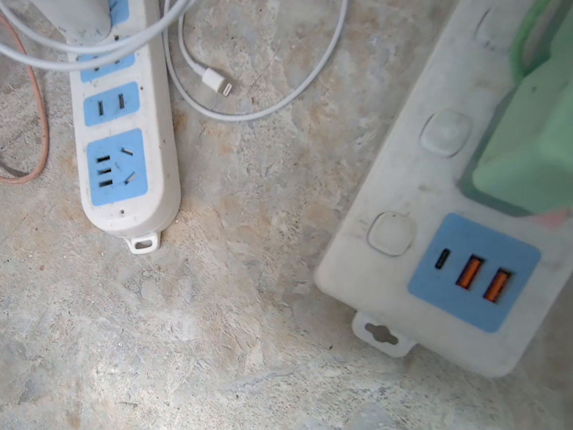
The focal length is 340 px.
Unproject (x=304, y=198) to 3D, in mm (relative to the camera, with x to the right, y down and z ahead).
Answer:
(7, -7, 197)

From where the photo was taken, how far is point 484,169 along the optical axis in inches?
5.61

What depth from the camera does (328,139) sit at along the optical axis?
0.202 meters

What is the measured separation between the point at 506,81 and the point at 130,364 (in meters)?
0.215

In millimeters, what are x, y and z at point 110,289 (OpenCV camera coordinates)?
(-108, 42, 190)

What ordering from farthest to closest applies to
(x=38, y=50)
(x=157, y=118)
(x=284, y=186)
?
(x=38, y=50) > (x=284, y=186) > (x=157, y=118)

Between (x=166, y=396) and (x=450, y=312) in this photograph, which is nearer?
(x=450, y=312)

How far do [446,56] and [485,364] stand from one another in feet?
0.378

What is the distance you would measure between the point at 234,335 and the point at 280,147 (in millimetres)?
100

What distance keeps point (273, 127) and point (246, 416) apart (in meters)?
0.149

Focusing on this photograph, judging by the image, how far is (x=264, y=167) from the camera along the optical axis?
20.0 cm

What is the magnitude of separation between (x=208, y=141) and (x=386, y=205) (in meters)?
0.102

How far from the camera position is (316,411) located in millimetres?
178

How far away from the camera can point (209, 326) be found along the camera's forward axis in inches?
7.32

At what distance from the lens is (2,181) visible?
0.199 m

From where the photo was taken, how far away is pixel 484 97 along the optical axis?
0.557ft

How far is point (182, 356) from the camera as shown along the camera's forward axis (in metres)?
0.183

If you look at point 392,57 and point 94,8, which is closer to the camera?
point 94,8

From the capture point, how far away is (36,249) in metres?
0.196

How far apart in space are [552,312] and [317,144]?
0.410 feet

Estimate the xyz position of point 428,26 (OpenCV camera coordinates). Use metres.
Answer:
(0.063, -0.083, 0.209)

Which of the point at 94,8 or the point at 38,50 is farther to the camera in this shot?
the point at 38,50

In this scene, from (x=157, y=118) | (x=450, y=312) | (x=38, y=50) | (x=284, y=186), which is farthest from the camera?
(x=38, y=50)
